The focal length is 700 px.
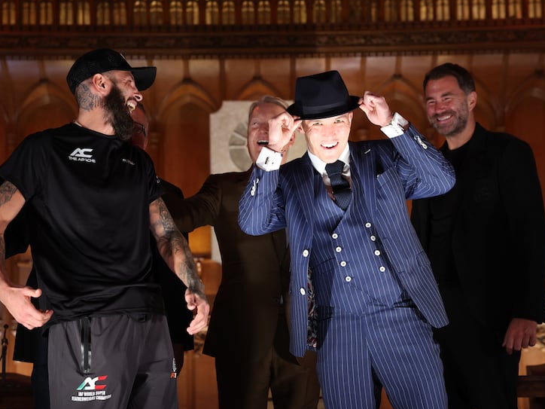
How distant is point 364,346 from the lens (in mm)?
2345

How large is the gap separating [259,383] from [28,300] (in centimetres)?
136

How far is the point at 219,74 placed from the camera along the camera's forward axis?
6656 mm

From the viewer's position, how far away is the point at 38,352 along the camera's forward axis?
99.2 inches

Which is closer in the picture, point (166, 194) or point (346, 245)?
point (346, 245)

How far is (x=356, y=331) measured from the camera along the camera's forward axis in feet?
7.71

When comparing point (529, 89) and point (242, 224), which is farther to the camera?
point (529, 89)

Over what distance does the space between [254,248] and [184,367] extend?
3.30m

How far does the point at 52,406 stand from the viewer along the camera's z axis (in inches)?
86.6

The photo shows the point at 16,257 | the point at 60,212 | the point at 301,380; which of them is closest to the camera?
the point at 60,212

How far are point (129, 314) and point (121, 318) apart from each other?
1.1 inches

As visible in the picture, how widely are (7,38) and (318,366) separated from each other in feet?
17.0

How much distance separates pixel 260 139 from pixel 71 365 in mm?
1541

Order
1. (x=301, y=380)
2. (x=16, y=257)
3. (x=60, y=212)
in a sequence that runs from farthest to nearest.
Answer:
(x=16, y=257), (x=301, y=380), (x=60, y=212)

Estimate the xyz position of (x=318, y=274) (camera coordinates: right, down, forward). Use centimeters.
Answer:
(16, 25, 246)

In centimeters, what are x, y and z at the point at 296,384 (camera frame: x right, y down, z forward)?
(11, 82, 316)

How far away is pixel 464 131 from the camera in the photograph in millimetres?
3397

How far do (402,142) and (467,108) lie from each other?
1132 mm

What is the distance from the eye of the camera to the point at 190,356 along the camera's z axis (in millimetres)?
6262

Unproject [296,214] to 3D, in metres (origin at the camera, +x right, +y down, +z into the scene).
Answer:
(0.09, 0.04, 2.52)

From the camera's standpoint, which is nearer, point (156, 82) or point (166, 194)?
point (166, 194)

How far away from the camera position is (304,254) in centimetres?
243

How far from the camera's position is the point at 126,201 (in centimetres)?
236
